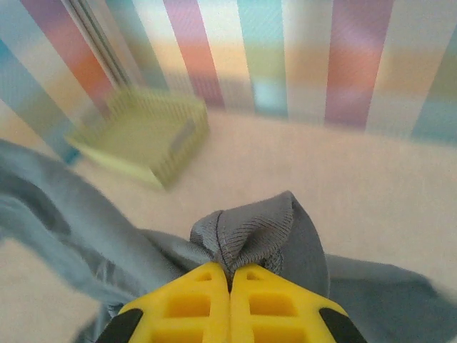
From the camera, how far is the cloth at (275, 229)? A rough figure will do.

10 centimeters

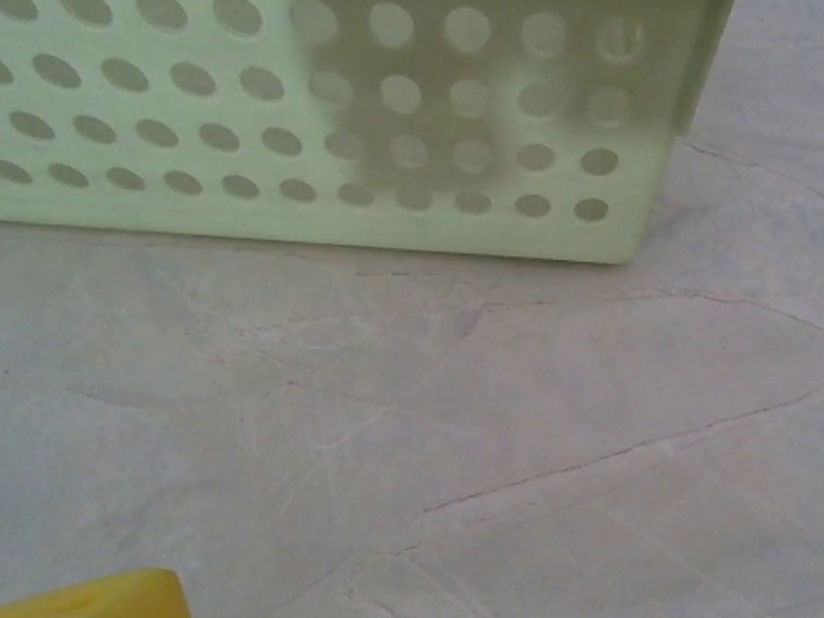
From the camera, how far is the basket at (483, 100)? A rough figure will do.

14 centimeters

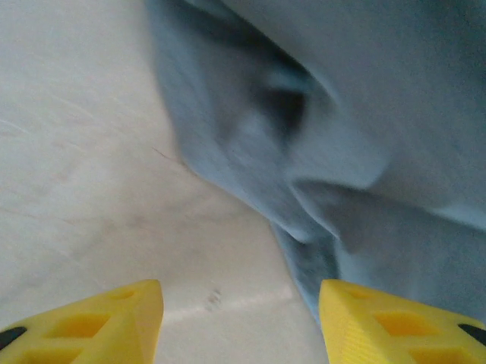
From the camera, how far is the cloth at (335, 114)? A rough figure will do.

11 centimeters

